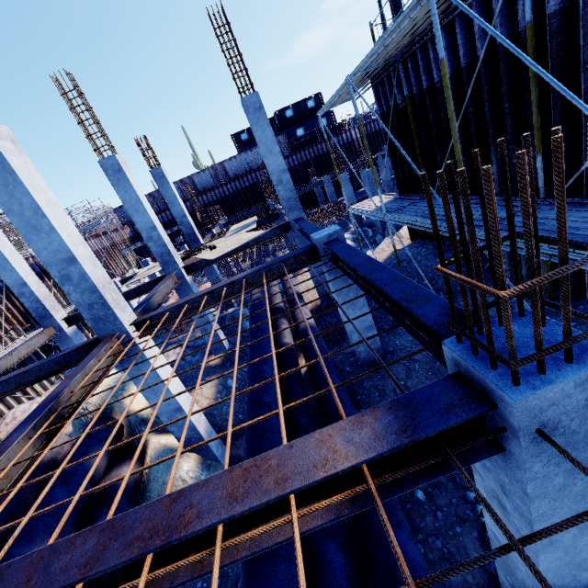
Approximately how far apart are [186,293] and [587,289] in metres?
11.3

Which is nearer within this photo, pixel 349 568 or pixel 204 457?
pixel 349 568

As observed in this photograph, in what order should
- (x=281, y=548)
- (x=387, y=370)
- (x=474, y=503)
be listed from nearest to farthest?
(x=387, y=370)
(x=281, y=548)
(x=474, y=503)

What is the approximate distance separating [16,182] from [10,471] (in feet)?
15.1

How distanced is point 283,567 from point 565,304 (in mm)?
3678

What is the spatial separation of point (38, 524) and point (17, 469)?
3.16 metres

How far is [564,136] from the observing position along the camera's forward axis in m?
5.03

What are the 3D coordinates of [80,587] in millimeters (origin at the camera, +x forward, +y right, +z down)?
(1743, -1267, 1740)

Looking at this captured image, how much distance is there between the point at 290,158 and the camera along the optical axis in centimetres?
3281

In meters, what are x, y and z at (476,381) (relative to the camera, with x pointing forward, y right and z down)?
(1.75, 1.09, 0.52)

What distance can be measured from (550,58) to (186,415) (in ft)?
24.3

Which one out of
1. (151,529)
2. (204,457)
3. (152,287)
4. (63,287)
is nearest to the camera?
(151,529)

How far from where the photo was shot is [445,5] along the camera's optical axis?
5.64m

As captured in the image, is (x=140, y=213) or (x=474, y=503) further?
(x=140, y=213)

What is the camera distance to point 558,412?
1.52 m

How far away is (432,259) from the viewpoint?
9477 mm

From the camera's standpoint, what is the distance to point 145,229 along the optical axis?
10.3 meters

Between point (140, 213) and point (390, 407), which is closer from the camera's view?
point (390, 407)

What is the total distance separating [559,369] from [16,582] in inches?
133

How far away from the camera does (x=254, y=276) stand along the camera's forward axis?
6.50 metres

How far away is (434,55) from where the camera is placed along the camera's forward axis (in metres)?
7.02

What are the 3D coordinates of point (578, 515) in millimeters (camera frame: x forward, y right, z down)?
(1221, 1181, 921)

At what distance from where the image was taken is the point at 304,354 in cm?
792
